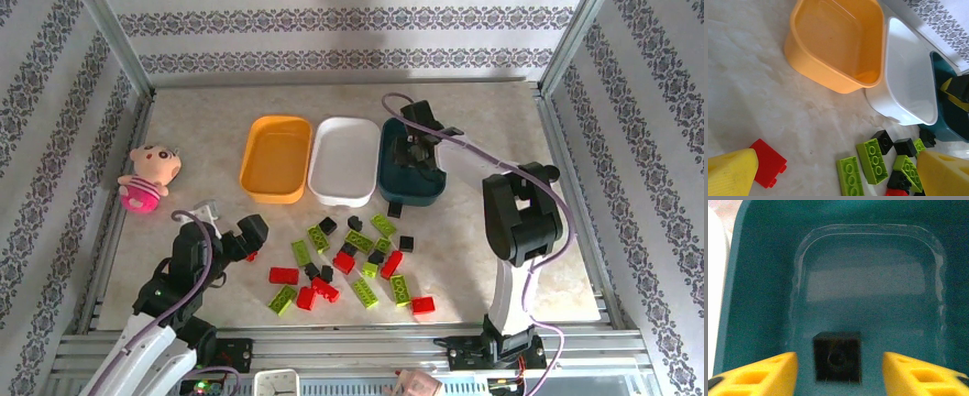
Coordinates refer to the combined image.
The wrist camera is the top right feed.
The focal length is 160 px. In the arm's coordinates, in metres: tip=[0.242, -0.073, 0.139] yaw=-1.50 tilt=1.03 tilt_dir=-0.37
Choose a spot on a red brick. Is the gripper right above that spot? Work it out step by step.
Red brick: at (769, 163)
Spot straight below the gripper: (781, 164)
Error right in the picture ≈ -0.011 m
Error up in the picture ≈ 0.000 m
Picture right, in the arm's axes = (cos(yaw), sin(yaw)) = (cos(-1.50), sin(-1.50)) = (0.071, -0.997)
Picture up, in the arm's axes = (-sin(yaw), cos(yaw)) = (0.997, 0.071)
Move = error right · picture right + error up · picture up = -0.011 · (0.071, -0.997) + 0.000 · (0.997, 0.071) = (-0.001, 0.011) m
New position = tip + move = (0.242, -0.073) + (-0.001, 0.011) = (0.241, -0.062) m
Length of the move = √((-0.001)² + 0.011²) = 0.011 m
Lined up (within 0.02 m)? 0.011 < 0.02, so yes
